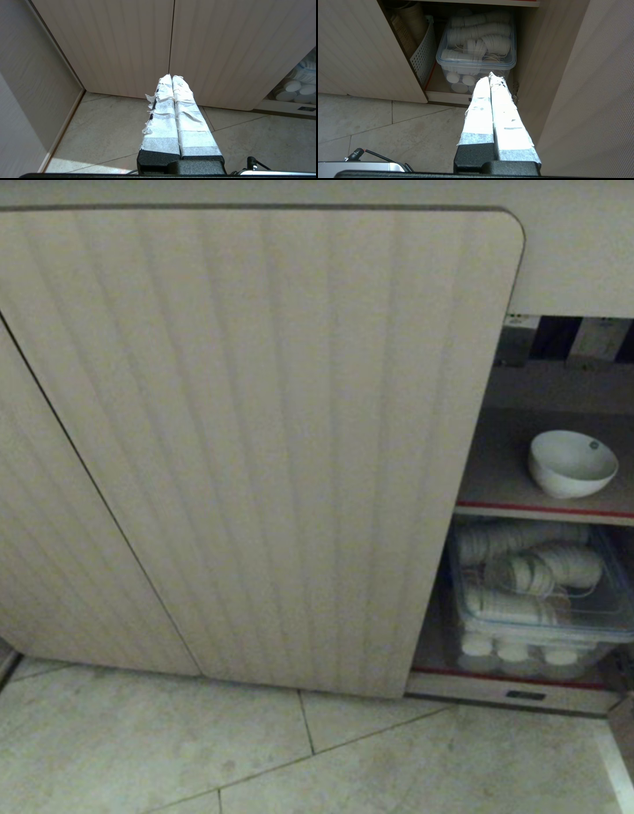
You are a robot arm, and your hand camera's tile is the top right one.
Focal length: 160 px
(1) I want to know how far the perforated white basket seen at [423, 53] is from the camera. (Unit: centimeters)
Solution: about 70.8 centimeters
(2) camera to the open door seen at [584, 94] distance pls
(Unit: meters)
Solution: about 0.219 meters
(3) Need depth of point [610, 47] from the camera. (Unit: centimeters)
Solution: about 17.5 centimeters
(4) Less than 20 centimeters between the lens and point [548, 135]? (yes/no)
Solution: no
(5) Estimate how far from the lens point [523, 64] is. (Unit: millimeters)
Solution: about 545 millimeters
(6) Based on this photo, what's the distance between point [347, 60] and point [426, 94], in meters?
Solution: about 0.316 meters
